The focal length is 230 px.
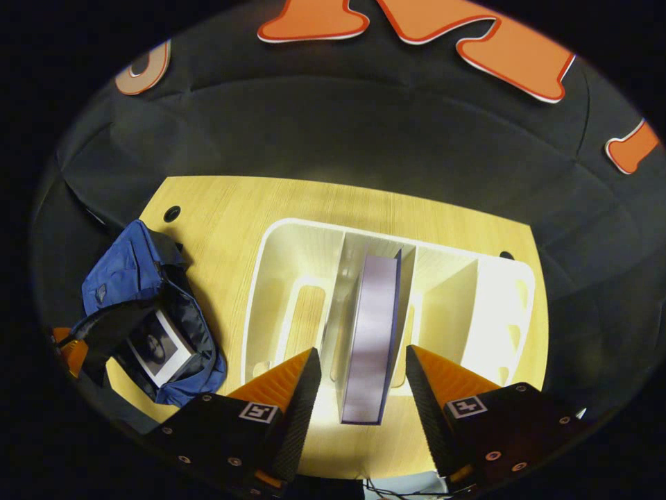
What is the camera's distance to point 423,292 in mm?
354

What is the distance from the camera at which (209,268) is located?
0.41 meters

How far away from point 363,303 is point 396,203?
37.8cm

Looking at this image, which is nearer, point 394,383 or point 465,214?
point 394,383

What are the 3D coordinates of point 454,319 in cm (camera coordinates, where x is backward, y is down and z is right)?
(-24.4, 10.2, 15.4)

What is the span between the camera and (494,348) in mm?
192

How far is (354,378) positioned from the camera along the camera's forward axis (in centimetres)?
12.8

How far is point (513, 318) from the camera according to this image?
0.20 m

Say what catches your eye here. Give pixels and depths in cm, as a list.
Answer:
- white bookshelf [506,305]: 20.2 cm
- upright book [374,333]: 14.6 cm

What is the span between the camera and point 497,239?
1.435 ft

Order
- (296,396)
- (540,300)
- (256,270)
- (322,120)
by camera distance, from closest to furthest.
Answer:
(296,396), (256,270), (322,120), (540,300)

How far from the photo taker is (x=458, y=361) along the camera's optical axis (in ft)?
0.64

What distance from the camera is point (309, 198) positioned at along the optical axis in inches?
19.21

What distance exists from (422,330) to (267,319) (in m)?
0.25

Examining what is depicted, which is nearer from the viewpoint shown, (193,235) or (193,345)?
(193,345)

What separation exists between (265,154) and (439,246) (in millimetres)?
386

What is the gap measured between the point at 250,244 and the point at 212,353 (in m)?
0.25

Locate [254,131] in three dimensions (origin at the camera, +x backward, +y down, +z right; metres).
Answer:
(-0.339, -0.245, -0.149)
